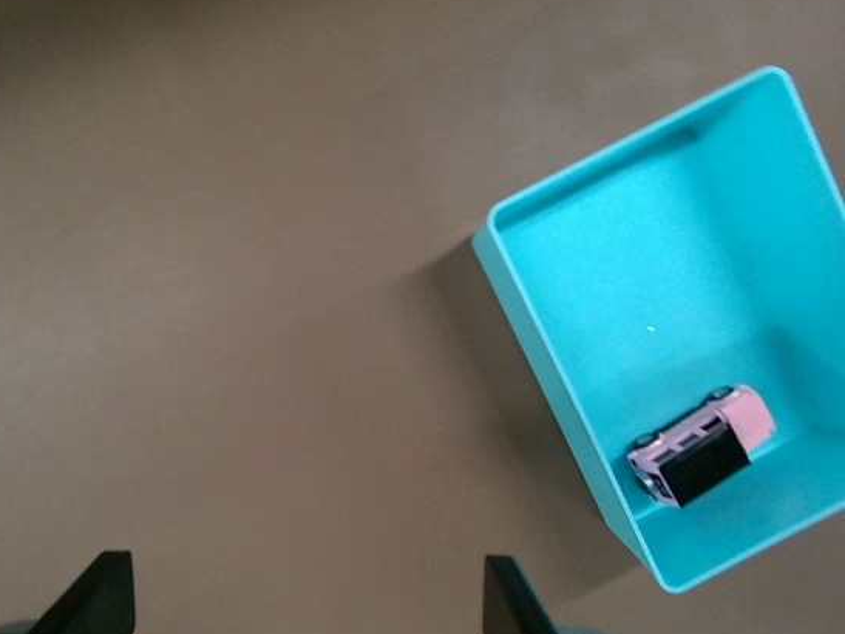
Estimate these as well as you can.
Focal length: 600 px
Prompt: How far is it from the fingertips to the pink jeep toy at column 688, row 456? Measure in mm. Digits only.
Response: 442

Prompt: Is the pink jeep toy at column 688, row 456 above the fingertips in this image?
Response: yes

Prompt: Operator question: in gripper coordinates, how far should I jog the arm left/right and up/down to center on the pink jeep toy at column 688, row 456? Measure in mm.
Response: 293 to the right, then 68 down

